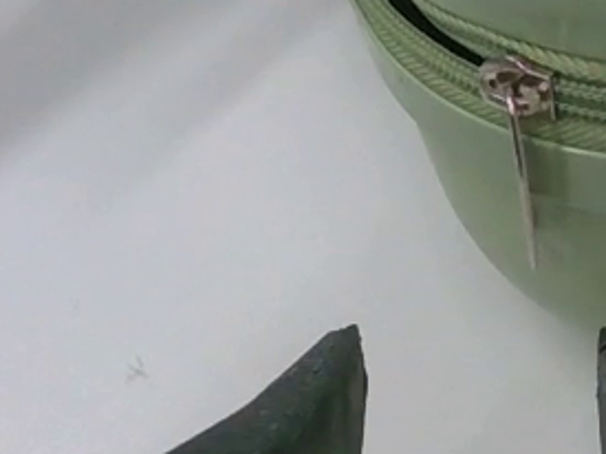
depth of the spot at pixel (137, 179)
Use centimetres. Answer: 35.9 centimetres
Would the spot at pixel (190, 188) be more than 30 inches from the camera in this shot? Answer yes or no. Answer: No
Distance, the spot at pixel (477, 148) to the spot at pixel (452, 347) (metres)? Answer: 0.111 metres
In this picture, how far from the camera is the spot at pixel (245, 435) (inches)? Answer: 4.0 inches
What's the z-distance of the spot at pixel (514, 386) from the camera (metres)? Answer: 0.256 metres
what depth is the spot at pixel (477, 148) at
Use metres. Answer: 0.171 metres
